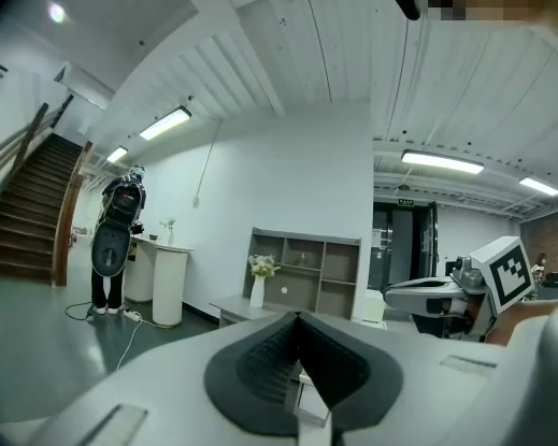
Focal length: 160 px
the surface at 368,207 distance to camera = 4 feet
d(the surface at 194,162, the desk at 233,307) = 7 feet
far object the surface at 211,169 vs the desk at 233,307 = the surface at 211,169
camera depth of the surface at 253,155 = 6 feet
